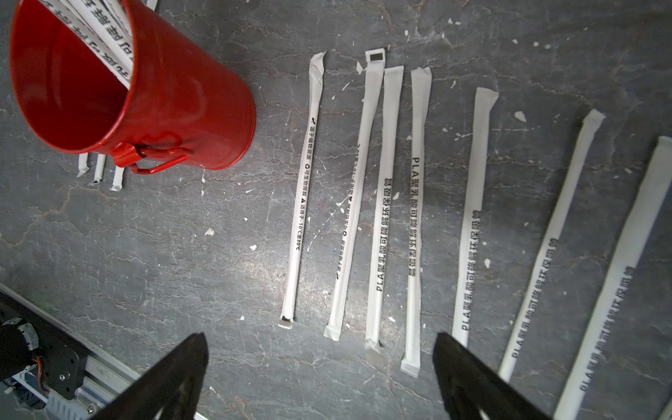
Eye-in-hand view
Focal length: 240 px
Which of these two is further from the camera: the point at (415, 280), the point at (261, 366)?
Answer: point at (261, 366)
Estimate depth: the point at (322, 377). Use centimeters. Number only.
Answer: 22.8
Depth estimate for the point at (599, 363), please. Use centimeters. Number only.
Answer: 17.2
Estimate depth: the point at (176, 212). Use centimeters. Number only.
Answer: 25.5
